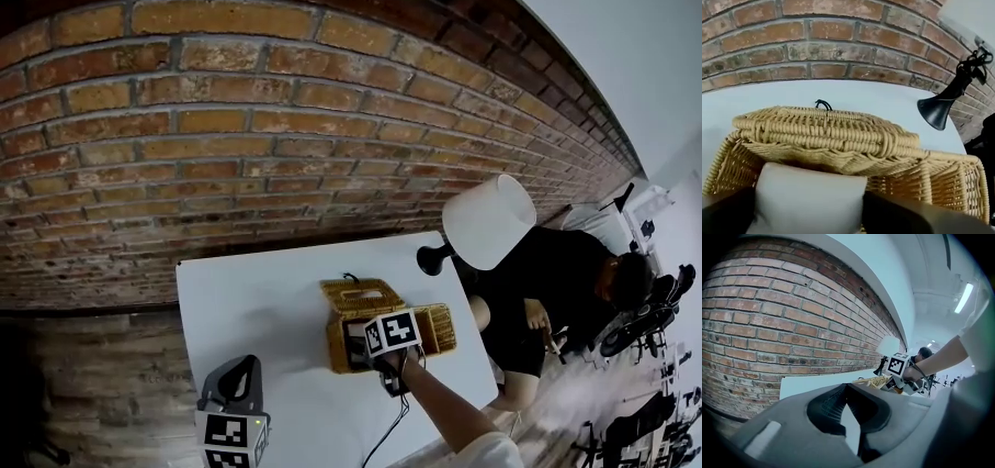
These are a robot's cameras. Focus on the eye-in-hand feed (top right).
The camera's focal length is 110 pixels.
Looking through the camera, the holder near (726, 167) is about five centimetres away.
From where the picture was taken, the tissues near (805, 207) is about six centimetres away.
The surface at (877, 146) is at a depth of nine centimetres.
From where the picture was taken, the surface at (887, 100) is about twenty-eight centimetres away.
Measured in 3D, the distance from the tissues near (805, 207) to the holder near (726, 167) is seven centimetres.
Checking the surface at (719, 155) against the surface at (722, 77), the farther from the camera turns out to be the surface at (722, 77).
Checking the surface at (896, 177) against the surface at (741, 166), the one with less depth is the surface at (741, 166).
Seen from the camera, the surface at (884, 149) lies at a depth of nine centimetres.
